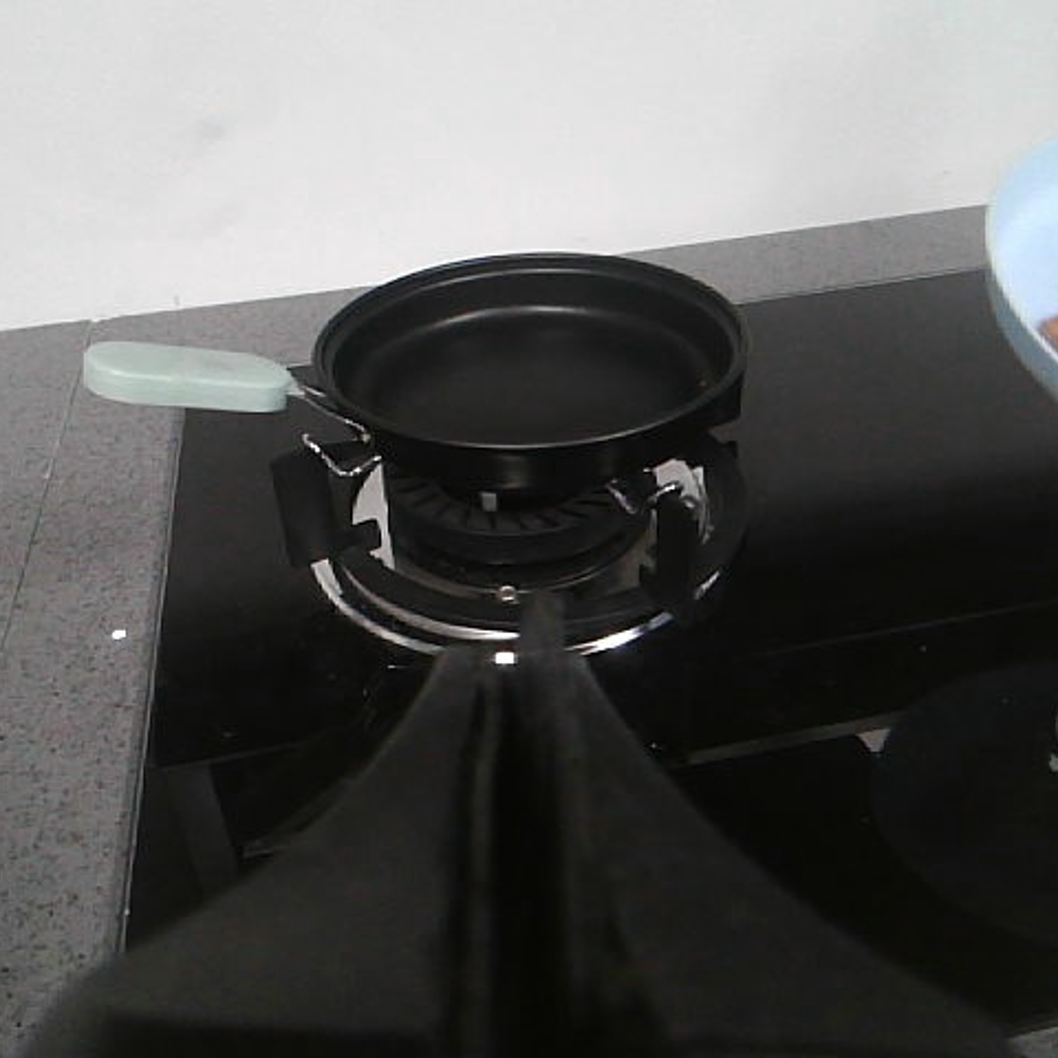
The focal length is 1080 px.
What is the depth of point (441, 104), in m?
0.625
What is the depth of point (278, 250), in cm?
65.5
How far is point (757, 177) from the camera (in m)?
0.692
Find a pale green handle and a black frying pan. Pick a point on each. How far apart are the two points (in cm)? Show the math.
Pale green handle: pixel (135, 373), depth ≈ 33.1 cm
Black frying pan: pixel (532, 373), depth ≈ 44.8 cm
Offset across the image ≈ 12.3 cm
Depth offset = 44.8 − 33.1 = 11.7 cm
Straight-line distance = √(offset across the image² + depth offset²) = √(12.3² + 11.7²) = 17.0 cm
